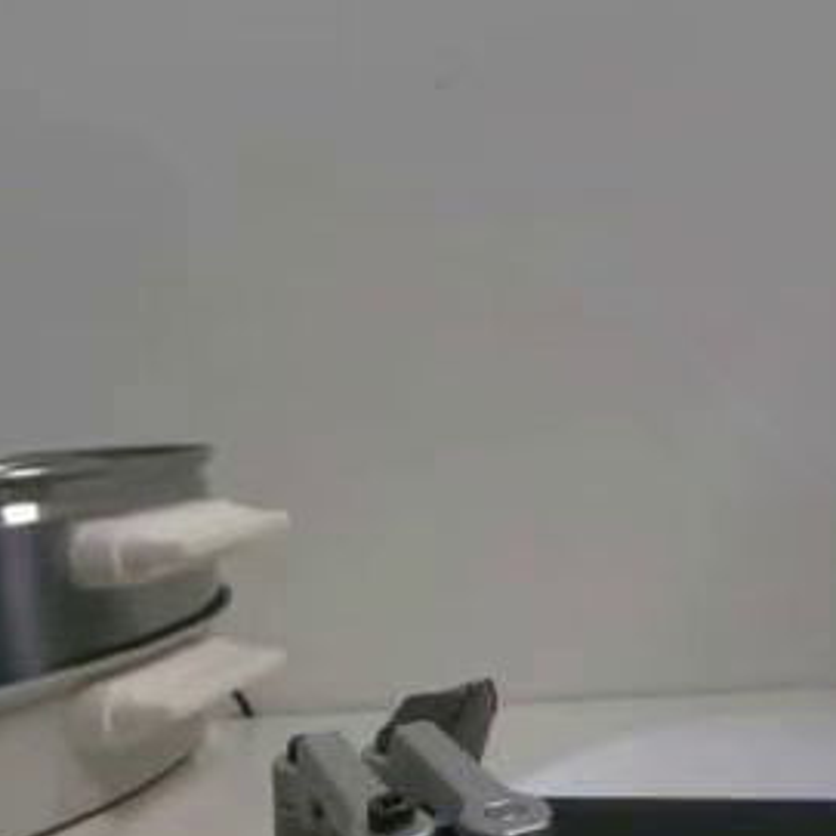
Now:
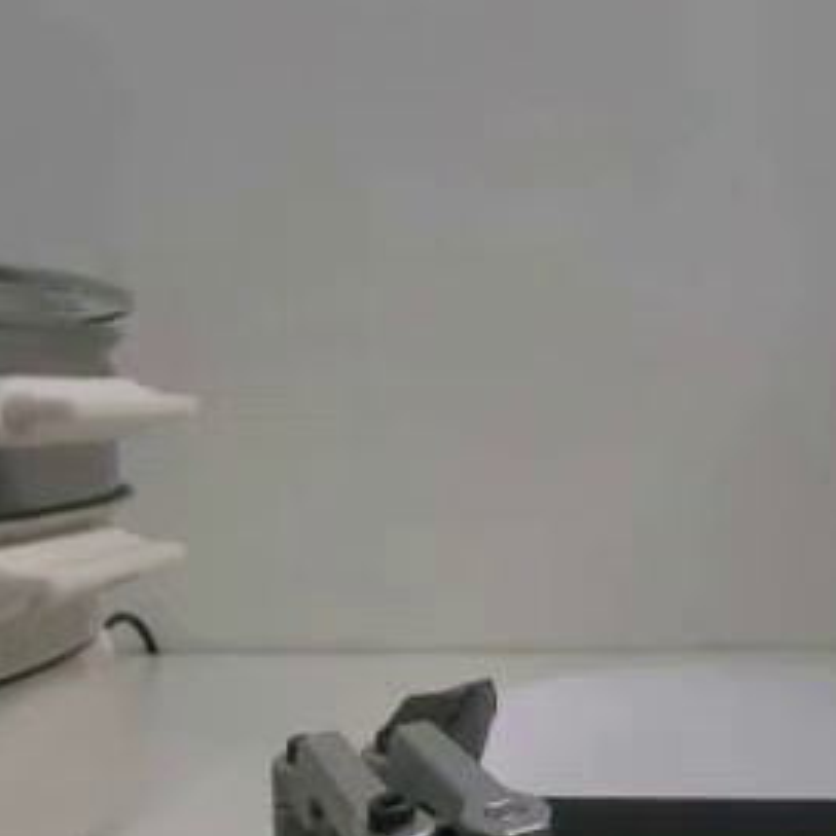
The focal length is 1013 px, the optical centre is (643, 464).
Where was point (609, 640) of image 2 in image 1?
[678, 686]
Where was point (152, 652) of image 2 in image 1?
[248, 716]
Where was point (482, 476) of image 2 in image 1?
[547, 534]
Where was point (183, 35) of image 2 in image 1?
[240, 128]
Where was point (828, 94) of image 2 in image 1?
out of view
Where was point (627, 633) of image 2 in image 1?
[696, 679]
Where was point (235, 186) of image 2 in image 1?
[297, 268]
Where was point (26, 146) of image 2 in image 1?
[100, 243]
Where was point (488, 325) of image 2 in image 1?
[546, 387]
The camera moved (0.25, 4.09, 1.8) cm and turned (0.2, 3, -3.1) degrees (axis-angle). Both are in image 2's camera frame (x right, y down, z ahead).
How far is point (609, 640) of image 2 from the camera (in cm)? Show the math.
In image 1: (678, 686)
Lens distortion: small
Corrected for the turn = (678, 686) rotated by (-0.2, -3, 3.1) degrees = (613, 690)
Shift in y = 690 - 640 = 50 px
Pixels from centre = 690 - 464 = 226 px
Depth = (focal length * move down - pixels from centre * move ahead) / shift = (1013 * 4.09 - 226 * 1.8) / 50 = (4143.17 - 406.8) / 50 = 3736.37 / 50 = 74.7 cm
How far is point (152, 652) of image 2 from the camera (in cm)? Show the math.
In image 1: (248, 716)
Lens distortion: small
Corrected for the turn = (248, 716) rotated by (-0.2, -3, 3.1) degrees = (172, 702)
Shift in y = 702 - 652 = 50 px
Pixels from centre = 702 - 464 = 238 px
Depth = (focal length * move down - pixels from centre * move ahead) / shift = (1013 * 4.09 - 238 * 1.8) / 50 = (4143.17 - 428.4) / 50 = 3714.77 / 50 = 74.3 cm
